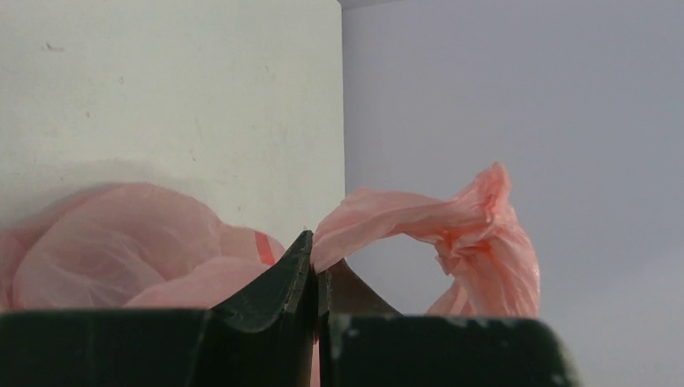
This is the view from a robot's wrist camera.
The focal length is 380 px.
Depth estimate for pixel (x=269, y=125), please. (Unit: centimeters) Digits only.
46.8
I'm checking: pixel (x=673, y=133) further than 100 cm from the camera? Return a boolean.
False
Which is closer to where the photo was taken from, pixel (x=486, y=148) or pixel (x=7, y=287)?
pixel (x=7, y=287)
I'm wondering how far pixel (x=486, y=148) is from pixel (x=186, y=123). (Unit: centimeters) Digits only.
53.7
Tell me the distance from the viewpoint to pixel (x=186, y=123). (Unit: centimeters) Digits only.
33.4
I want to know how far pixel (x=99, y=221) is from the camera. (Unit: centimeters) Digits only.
20.8
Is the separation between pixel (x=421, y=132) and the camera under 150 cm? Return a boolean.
True
